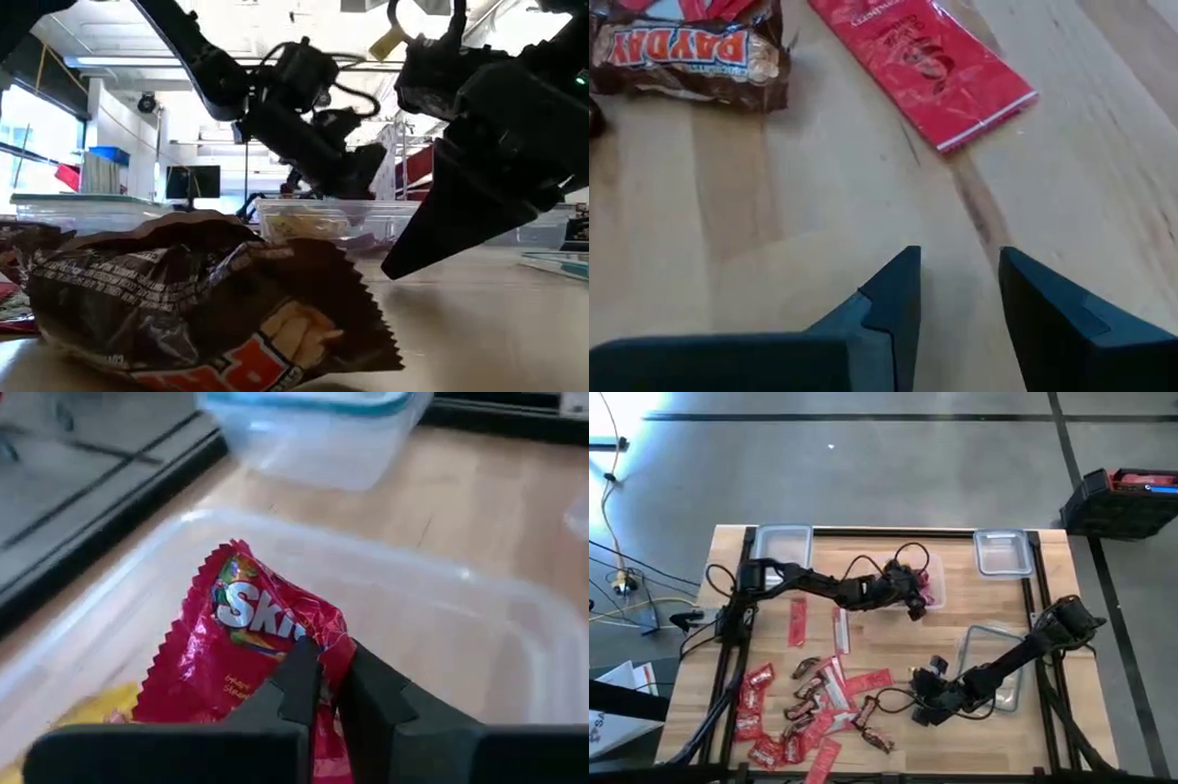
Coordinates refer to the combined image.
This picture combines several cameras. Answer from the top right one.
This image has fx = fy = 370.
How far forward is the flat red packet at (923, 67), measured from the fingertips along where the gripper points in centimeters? Something like 6.2 centimeters.
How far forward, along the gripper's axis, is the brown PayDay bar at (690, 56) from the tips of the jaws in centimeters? Approx. 4.5 centimeters.
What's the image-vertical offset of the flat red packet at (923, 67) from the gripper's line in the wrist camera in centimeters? Target offset 5.4 centimeters up.
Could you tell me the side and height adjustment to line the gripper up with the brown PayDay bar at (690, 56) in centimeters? Roughly 9.9 centimeters left and 5.9 centimeters up.
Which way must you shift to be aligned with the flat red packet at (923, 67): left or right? Going by the photo, left.
